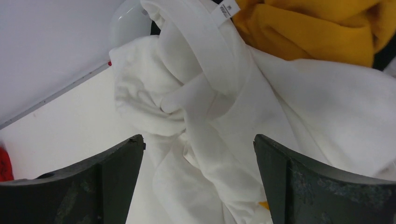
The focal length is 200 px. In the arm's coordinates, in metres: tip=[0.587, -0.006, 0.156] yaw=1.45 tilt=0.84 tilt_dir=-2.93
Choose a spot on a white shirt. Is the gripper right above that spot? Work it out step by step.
White shirt: pixel (280, 117)
Going straight down, the gripper lands at: (238, 116)
Offset right in the picture ≈ 0.057 m
Offset up in the picture ≈ 0.013 m
Picture right, in the arm's axes = (cos(yaw), sin(yaw)) = (cos(1.45), sin(1.45)) = (0.121, 0.993)
Picture up, in the arm's axes = (-sin(yaw), cos(yaw)) = (-0.993, 0.121)
Move = offset right · picture right + offset up · picture up = 0.057 · (0.121, 0.993) + 0.013 · (-0.993, 0.121) = (-0.006, 0.058) m
Target = tip + move = (0.587, -0.006) + (-0.006, 0.058) = (0.581, 0.052) m
Distance to move = √((-0.006)² + 0.058²) = 0.058 m
Lined up (within 0.02 m)? 0.058 ≥ 0.02, so no
